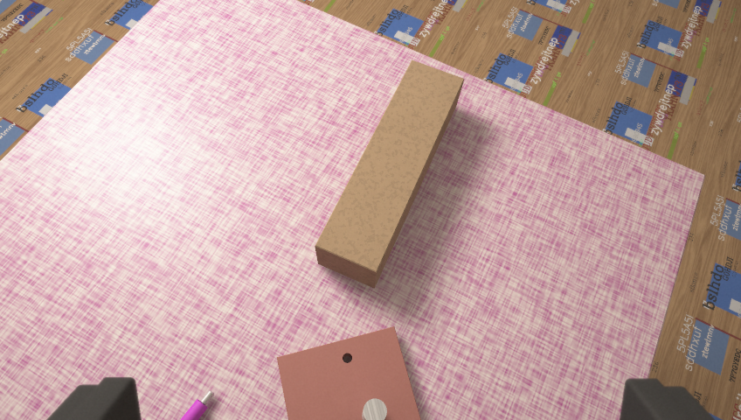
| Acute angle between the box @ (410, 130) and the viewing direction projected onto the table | 20 deg |
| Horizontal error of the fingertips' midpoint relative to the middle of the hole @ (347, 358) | 6 centimetres |
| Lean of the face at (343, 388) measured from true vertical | 90 deg |
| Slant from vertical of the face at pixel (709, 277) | 90 deg |
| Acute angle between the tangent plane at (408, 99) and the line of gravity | 90 deg |
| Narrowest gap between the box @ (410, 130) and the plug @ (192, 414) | 14 centimetres |
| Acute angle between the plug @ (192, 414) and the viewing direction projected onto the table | 32 deg |
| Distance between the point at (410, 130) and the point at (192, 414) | 30 centimetres |
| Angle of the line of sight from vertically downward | 25 deg |
